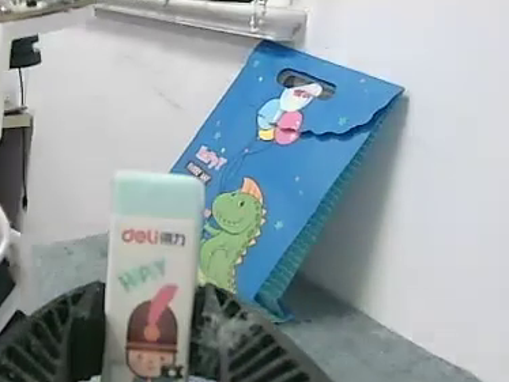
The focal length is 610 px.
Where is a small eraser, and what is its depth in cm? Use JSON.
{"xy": [155, 226], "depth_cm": 11.9}
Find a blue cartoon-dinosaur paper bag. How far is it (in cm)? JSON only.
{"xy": [276, 148], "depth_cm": 57.6}
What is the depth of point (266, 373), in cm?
10.2
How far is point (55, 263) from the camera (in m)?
0.631
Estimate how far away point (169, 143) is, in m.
0.813
